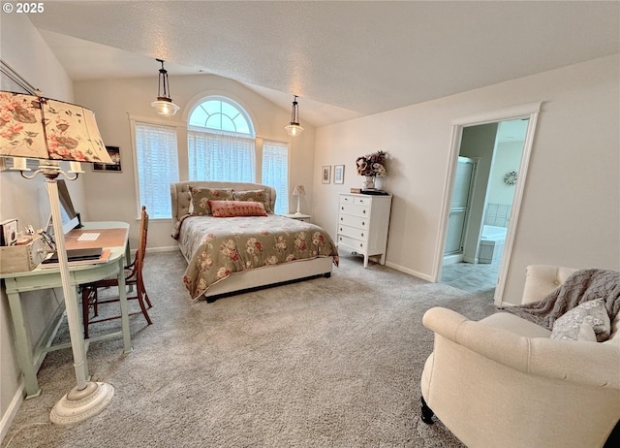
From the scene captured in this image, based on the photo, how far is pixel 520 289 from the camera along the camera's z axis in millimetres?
2615

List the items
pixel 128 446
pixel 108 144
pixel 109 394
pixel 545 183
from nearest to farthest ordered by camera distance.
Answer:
pixel 128 446, pixel 109 394, pixel 545 183, pixel 108 144

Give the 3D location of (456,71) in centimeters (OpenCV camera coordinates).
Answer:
(146, -151, 246)

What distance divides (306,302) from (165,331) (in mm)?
1324

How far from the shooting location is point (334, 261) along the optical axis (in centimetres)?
332

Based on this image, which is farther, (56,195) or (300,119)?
(300,119)

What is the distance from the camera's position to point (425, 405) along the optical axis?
1.35 meters

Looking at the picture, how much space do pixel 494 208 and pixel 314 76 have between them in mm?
4969

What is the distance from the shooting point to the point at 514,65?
2252mm

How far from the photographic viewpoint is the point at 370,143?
165 inches

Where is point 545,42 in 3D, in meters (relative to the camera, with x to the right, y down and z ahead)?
(1.79, -1.38, 1.89)

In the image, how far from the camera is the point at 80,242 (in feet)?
6.51

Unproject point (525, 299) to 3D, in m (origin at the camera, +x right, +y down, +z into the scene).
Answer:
(1.51, 0.53, 1.74)

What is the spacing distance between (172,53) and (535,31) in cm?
303

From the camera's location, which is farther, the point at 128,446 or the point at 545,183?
the point at 545,183

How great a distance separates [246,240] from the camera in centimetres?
273

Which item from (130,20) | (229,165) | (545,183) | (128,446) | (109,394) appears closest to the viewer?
(128,446)

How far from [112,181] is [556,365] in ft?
16.4

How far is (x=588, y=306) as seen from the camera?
1.22m

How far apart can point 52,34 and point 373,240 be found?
13.5 ft

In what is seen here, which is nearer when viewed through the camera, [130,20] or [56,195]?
[56,195]

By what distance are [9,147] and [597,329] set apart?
2572 millimetres

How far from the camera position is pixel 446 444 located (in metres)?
1.26
